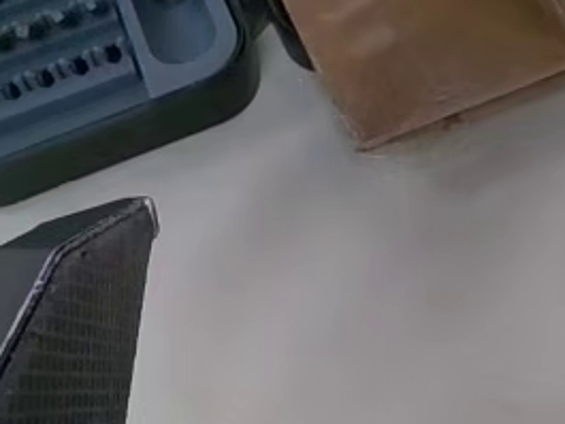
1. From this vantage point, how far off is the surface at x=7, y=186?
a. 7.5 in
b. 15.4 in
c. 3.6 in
a
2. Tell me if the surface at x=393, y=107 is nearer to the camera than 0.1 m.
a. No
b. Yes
a
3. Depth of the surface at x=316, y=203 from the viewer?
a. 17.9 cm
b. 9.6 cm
a
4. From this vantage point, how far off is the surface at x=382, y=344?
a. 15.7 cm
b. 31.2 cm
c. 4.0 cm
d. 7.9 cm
a
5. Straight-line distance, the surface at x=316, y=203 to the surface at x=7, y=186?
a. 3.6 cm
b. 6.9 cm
b
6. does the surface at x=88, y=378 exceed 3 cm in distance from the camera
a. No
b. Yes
b
